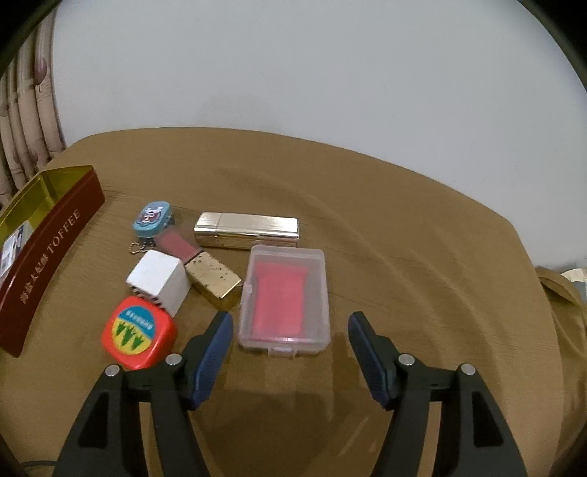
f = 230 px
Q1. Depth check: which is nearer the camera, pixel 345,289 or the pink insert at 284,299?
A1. the pink insert at 284,299

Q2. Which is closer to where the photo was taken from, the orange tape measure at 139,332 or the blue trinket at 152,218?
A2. the orange tape measure

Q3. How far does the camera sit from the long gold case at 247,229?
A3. about 0.167 metres

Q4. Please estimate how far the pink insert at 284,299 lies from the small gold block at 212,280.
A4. about 0.046 metres

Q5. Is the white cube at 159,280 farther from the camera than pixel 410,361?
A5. yes

